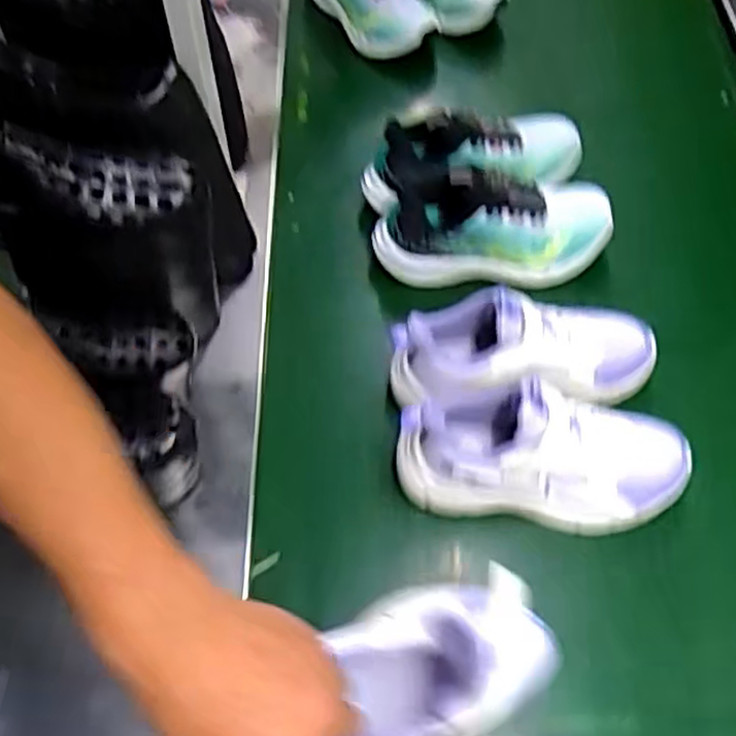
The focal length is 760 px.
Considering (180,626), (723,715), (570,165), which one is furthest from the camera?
(570,165)

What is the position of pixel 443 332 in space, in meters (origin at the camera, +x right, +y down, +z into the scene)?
(0.067, -0.032, 0.677)

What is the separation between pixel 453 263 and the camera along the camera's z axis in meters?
0.750

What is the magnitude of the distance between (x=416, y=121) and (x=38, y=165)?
0.448 metres

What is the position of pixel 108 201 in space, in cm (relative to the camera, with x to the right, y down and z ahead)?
(-17.4, -11.2, 51.2)

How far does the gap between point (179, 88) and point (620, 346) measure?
0.428 m

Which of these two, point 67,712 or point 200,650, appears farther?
point 67,712

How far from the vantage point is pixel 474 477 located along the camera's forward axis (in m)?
0.604

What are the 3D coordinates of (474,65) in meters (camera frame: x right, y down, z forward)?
(0.137, -0.390, 0.983)

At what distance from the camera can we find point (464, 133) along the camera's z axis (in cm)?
75.8

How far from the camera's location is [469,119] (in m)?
0.794

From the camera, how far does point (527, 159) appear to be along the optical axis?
2.606ft

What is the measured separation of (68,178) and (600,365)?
456mm

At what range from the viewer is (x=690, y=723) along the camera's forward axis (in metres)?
0.568

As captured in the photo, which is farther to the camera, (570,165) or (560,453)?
(570,165)

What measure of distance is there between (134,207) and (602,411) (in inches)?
15.52

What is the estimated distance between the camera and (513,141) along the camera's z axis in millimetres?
799

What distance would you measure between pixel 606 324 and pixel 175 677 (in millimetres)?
499

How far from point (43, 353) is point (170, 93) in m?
0.291

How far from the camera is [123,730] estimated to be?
28.65 inches

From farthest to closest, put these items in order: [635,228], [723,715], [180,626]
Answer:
[635,228] > [723,715] > [180,626]

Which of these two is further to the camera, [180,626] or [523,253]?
[523,253]

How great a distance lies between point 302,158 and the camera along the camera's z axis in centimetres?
88.1
